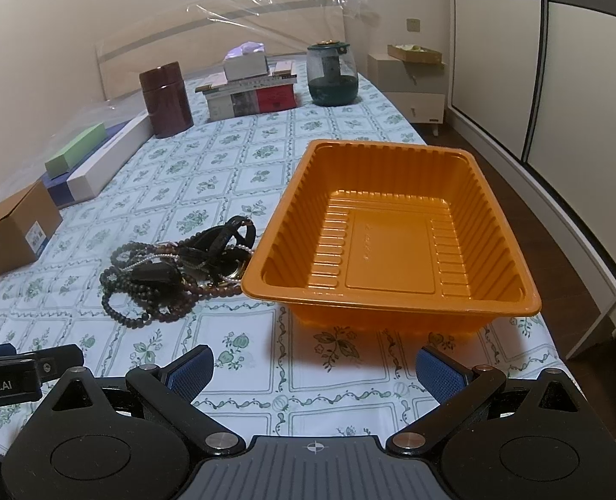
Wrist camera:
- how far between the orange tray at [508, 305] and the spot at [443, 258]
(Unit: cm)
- ~13.6 cm
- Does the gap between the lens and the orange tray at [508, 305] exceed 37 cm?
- No
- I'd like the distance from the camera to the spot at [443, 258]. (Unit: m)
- ~0.316 m
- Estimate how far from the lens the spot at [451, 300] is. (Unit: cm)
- ~19.4 cm
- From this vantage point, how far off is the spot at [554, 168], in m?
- ~1.029 m
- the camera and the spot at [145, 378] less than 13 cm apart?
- Yes
